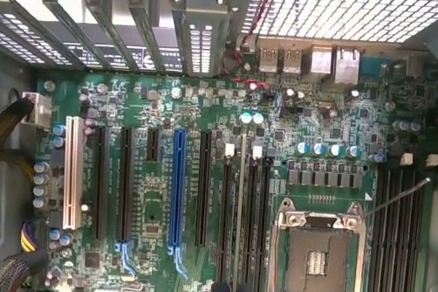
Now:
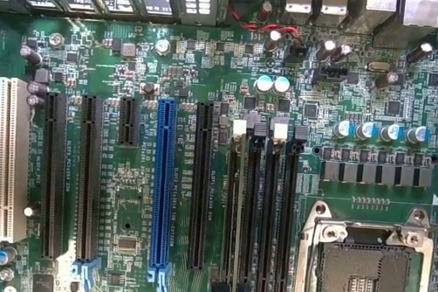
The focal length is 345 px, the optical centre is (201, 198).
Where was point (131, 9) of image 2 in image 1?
[153, 66]
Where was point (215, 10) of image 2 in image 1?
[212, 70]
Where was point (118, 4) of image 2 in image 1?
[144, 63]
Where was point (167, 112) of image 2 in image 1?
[180, 138]
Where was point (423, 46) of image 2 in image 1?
[353, 92]
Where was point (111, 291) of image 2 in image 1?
[140, 264]
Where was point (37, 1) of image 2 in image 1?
[87, 61]
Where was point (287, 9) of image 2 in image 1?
[260, 69]
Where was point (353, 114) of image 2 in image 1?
[309, 137]
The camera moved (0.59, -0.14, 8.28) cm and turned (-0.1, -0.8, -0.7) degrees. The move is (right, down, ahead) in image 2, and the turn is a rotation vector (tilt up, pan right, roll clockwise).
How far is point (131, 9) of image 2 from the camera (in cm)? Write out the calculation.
In image 1: (153, 66)
Lens distortion: small
With the camera's turn undone = (153, 66) rotated by (0.1, 0.8, 0.7) degrees = (159, 65)
Parallax in y = 65 − 9 = 56 px
Pixels from centre = 65 − 198 = -133 px
Depth = (focal length × move down − pixels from centre × move ahead) ÷ parallax = (345 × (-0.14) − (-133) × 8.28) ÷ 56 = (-48.3 − (-1101.24)) ÷ 56 = 1052.94 ÷ 56 = 18.8 cm
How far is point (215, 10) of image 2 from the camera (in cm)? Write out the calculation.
In image 1: (212, 70)
Lens distortion: small
With the camera's turn undone = (212, 70) rotated by (0.1, 0.8, 0.7) degrees = (218, 69)
Parallax in y = 69 − 10 = 59 px
Pixels from centre = 69 − 198 = -129 px
Depth = (focal length × move down − pixels from centre × move ahead) ÷ parallax = (345 × (-0.14) − (-129) × 8.28) ÷ 59 = (-48.3 − (-1068.12)) ÷ 59 = 1019.82 ÷ 59 = 17.3 cm
